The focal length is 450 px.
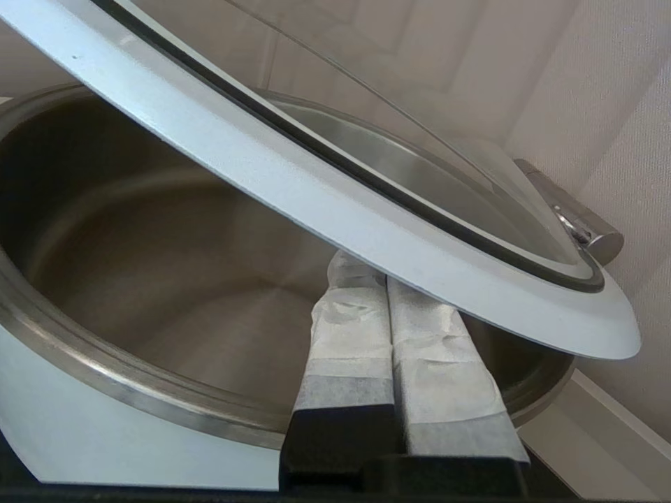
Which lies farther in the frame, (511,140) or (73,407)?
(511,140)

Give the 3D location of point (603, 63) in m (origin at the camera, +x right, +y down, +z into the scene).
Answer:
(0.189, -0.132, 0.311)

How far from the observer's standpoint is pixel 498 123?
0.377 metres

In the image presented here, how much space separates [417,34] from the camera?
0.427m

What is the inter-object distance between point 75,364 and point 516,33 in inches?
14.86

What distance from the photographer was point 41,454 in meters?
0.166

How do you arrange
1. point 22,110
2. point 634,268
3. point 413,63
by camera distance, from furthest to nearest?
point 413,63 → point 634,268 → point 22,110

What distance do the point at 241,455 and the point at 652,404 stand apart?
327mm

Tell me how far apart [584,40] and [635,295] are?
187mm

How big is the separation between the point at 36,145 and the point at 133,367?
0.170 meters

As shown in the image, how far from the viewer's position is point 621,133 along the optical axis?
30.8 cm

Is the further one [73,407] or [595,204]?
[595,204]

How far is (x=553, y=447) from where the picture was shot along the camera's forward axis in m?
0.287

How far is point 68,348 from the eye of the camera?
0.393 ft

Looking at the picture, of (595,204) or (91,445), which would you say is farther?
(595,204)

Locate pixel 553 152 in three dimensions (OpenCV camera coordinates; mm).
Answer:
(170, -77, 345)

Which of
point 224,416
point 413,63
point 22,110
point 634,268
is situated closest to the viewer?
point 224,416

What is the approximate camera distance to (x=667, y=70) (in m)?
0.283

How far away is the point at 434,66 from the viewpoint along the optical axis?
1.373 feet

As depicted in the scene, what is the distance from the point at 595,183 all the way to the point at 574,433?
17.9 cm

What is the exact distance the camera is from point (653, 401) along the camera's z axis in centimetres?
31.7

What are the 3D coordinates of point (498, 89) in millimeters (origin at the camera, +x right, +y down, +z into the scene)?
(137, -136, 373)

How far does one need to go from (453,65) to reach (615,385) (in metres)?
0.297
